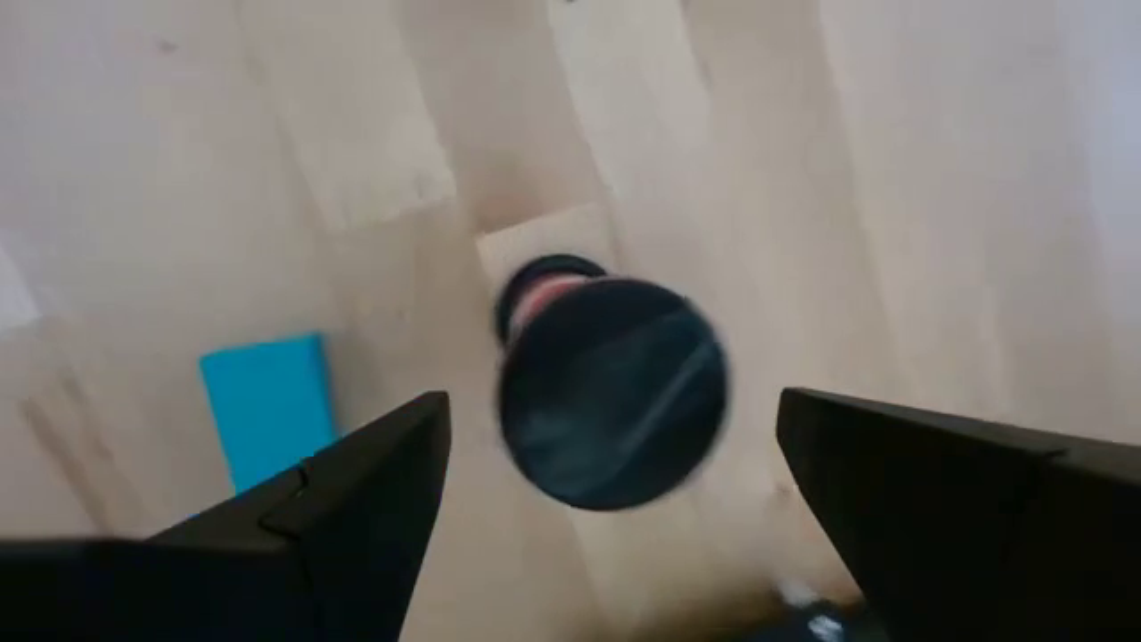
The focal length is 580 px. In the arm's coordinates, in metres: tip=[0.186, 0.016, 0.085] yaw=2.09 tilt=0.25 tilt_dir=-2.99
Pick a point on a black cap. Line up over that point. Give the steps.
Black cap: at (610, 393)
Where the gripper would land: (625, 417)
Gap right in the picture ≈ -0.003 m
Gap up in the picture ≈ 0.005 m
Picture right, in the arm's axes = (cos(yaw), sin(yaw)) = (cos(2.09), sin(2.09)) = (-0.496, 0.868)
Picture up, in the arm's axes = (-sin(yaw), cos(yaw)) = (-0.868, -0.496)
Move = gap right × picture right + gap up × picture up = -0.003 × (-0.496, 0.868) + 0.005 × (-0.868, -0.496) = (-0.003, -0.005) m
New position = tip + move = (0.186, 0.016) + (-0.003, -0.005) = (0.183, 0.011) m
Length of the move = √((-0.003)² + (-0.005)²) = 0.006 m
Lined up before moving (within 0.02 m)? 0.006 < 0.02, so yes
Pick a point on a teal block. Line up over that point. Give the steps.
Teal block: at (268, 409)
Where the gripper would land: (625, 417)
Gap right in the picture ≈ -0.099 m
Gap up in the picture ≈ -0.020 m
Picture right, in the arm's axes = (cos(yaw), sin(yaw)) = (cos(2.09), sin(2.09)) = (-0.496, 0.868)
Picture up, in the arm's axes = (-sin(yaw), cos(yaw)) = (-0.868, -0.496)
Move = gap right × picture right + gap up × picture up = -0.099 × (-0.496, 0.868) + (-0.020) × (-0.868, -0.496) = (0.066, -0.076) m
New position = tip + move = (0.186, 0.016) + (0.066, -0.076) = (0.252, -0.060) m
Length of the move = √(0.066² + (-0.076)²) = 0.101 m
Lined up before moving (within 0.02 m)? 0.101 ≥ 0.02, so no
